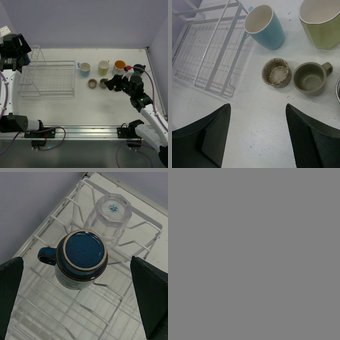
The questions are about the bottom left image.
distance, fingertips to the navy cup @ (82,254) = 2.2 inches
